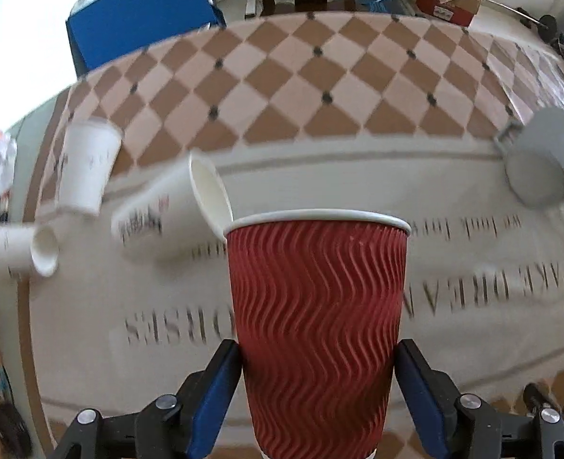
From the camera, how far is the grey mug at pixel x=542, y=158? In inches, please. Number only.
7.2
The red ripple paper cup at pixel x=317, y=324 is how far from the camera? In inches, please. Number only.
3.3
is the camera less than 6.1 inches away from pixel x=195, y=62
no
Could you estimate how far pixel x=494, y=177 is from the camera? In inches, please. Number only.
9.8
Measure how far the white paper cup at pixel x=171, y=215 and the red ripple paper cup at pixel x=317, y=324 are from each other. In inches, please. Number only.
6.0
What depth does the camera see the white paper cup at pixel x=171, y=215 at? In inches, please. Number only.
7.8
Quick one: depth of pixel x=502, y=226? In inches, please. Number only.
9.2
Which one's further back, pixel x=277, y=296 or pixel x=90, y=384?
pixel x=90, y=384
